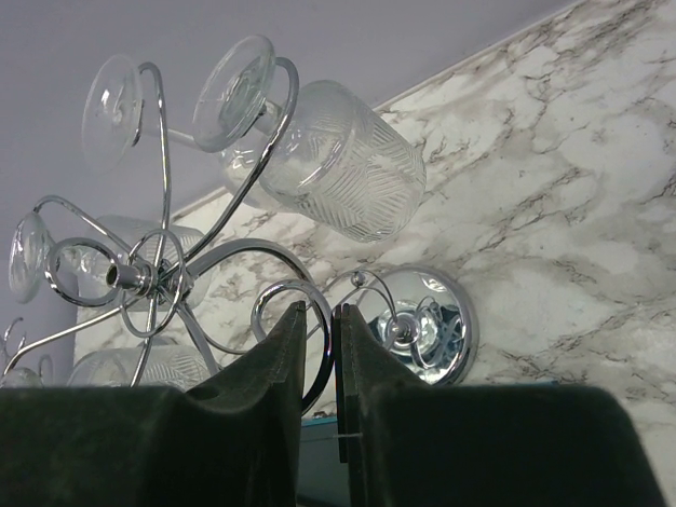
Point (662, 199) — depth? Reply in plain English.
Around 37.5 cm.
In three-dimensional space, how far apart are point (275, 276) and point (271, 407)? Reply in plain English.
Close to 54.2 cm.
Give me the range from the camera to point (271, 407). Reply in plain English.
7.0 cm or so.
Guess how far point (259, 395) is from the lens. Reply in plain English.
That's 7.2 cm.
Which of point (275, 276) and point (482, 240) is at the front, depth-wise? Reply in plain English.
Point (482, 240) is closer to the camera.
